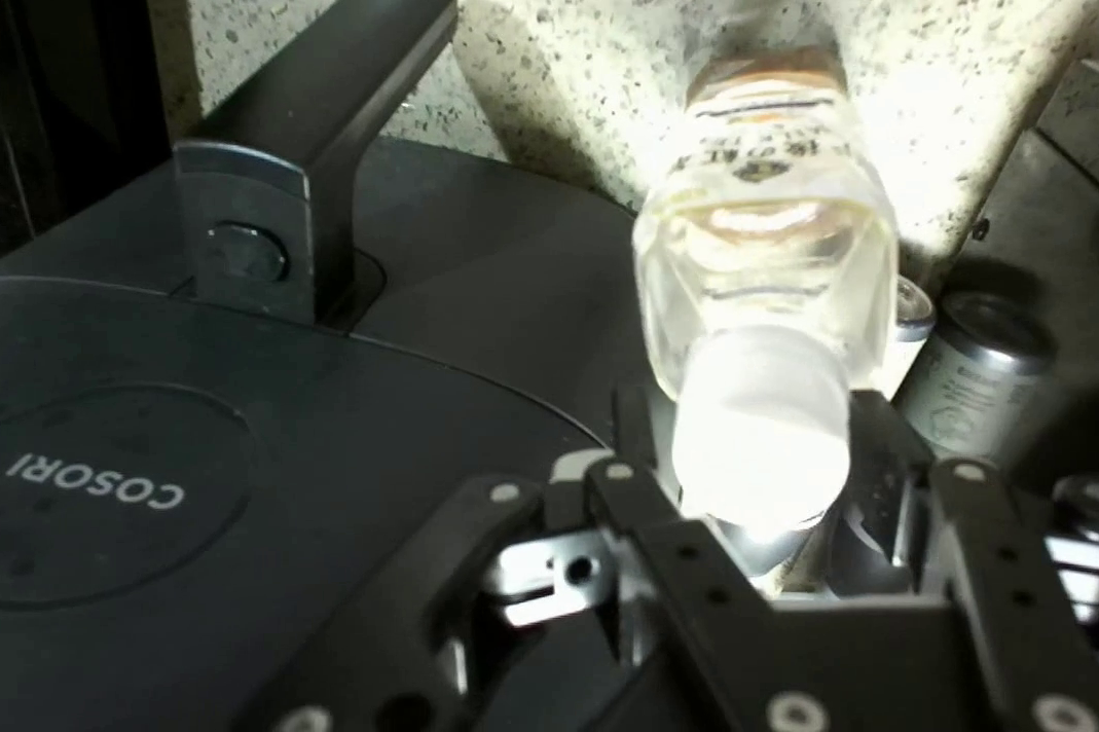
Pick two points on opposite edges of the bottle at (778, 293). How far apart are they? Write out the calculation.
Actual size ≈ 5.7 cm
Endpoints: (641, 313), (897, 276)
Size in pixels = √((897 − 641)² + (313 − 276)²) = 259 px
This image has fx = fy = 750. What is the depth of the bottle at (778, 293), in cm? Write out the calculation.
Distance = focal length × actual size / size in pixels = 750 × 5.7 / 259 = 16.5 cm
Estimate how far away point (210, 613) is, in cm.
13.5
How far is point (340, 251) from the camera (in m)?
0.208
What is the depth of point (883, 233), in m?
0.158
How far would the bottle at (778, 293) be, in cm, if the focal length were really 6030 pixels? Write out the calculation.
Distance = focal length × actual size / size in pixels = 6030 × 5.7 / 259 = 132.7 cm
